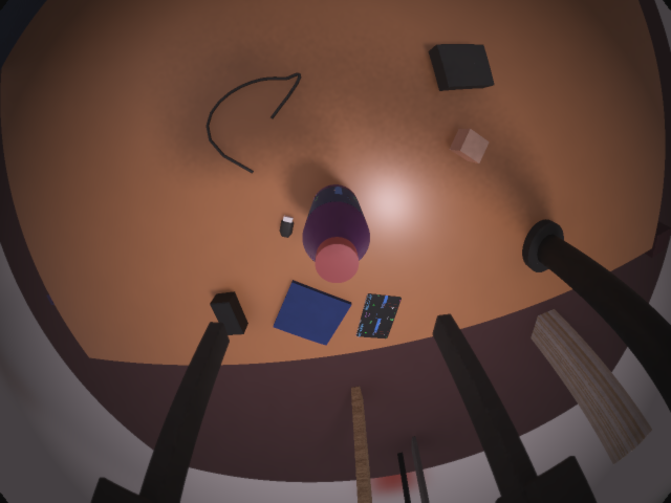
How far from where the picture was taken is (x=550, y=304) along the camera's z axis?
1525 millimetres

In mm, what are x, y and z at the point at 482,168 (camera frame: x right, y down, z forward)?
(197, -112, 292)

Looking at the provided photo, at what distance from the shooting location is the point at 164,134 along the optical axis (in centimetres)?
26.8

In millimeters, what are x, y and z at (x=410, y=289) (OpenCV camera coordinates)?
(111, 57, 367)

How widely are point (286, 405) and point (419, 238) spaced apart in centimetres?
213.6

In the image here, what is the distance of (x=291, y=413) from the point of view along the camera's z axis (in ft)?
6.471

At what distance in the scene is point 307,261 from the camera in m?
0.347

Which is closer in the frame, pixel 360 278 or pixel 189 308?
pixel 360 278

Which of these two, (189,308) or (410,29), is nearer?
(410,29)

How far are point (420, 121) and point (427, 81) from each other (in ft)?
0.176

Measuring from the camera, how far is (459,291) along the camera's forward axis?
0.371m

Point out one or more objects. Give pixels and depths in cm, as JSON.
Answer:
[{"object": "tile", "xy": [310, 313], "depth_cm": 37.5}, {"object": "card", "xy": [377, 315], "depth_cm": 38.5}, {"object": "block", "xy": [469, 145], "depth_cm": 25.3}, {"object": "plug", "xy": [286, 226], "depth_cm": 31.4}, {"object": "bottle", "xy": [334, 227], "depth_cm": 19.0}, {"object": "box", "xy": [460, 66], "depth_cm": 21.4}]

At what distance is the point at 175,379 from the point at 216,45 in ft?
8.334

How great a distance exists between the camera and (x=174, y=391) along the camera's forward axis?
1933mm

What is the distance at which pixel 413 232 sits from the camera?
0.330 metres

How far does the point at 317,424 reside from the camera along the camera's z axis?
2.064 meters

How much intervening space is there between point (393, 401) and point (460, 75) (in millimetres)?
2275

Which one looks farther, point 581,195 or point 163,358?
point 163,358
